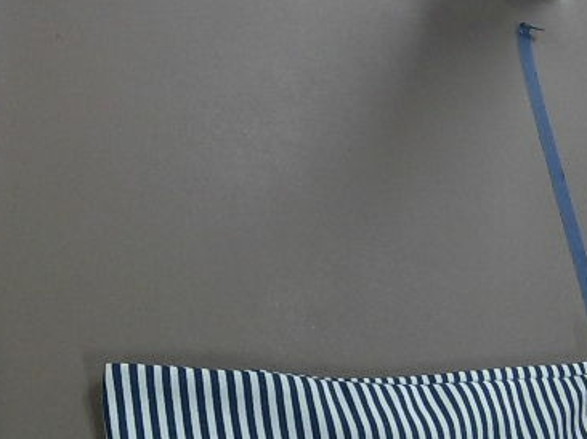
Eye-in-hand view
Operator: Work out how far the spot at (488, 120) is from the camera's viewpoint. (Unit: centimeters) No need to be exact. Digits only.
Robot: 44
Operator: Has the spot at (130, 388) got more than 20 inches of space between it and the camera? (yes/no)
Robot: no
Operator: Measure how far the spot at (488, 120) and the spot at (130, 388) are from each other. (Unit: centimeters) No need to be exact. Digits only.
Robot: 26
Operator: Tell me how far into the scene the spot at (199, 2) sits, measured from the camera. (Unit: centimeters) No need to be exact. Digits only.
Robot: 40
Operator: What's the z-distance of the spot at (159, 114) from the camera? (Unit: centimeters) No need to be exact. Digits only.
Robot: 36
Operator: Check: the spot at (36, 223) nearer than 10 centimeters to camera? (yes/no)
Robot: no
